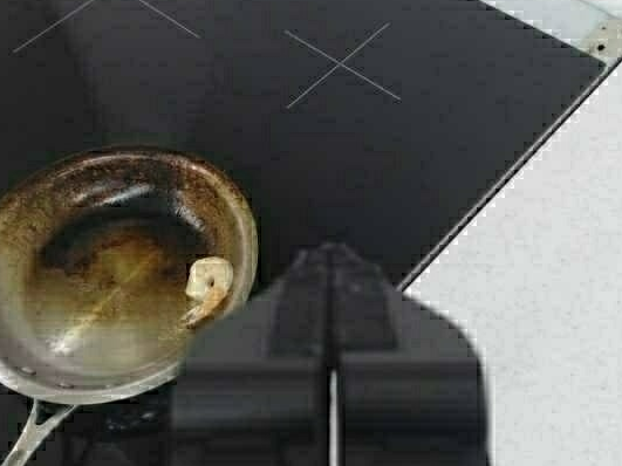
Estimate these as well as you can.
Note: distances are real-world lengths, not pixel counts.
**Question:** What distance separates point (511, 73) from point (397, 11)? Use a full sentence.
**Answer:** Point (397, 11) lies at a distance from point (511, 73) of about 13.1 cm.

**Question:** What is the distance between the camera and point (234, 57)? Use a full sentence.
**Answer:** The camera's distance to point (234, 57) comes out to 70.1 cm.

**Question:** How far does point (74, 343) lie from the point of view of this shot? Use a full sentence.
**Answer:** From the lens, point (74, 343) is about 51.9 cm away.

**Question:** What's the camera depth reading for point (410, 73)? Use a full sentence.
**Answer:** The estimated depth of point (410, 73) from the camera is 67.3 cm.

